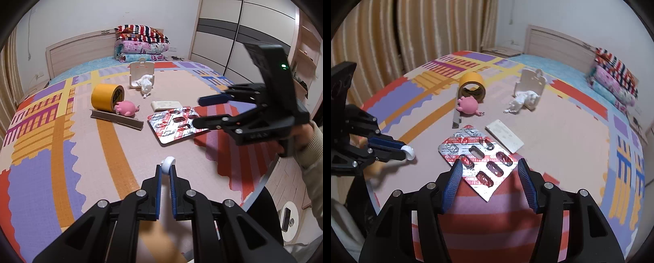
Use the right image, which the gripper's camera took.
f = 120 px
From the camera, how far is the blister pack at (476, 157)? 14.7cm
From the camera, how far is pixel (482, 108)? 21.1cm
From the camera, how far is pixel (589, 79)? 104.8cm
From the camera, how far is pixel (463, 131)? 17.2cm
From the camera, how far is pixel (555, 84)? 28.1cm
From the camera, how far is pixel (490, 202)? 11.9cm
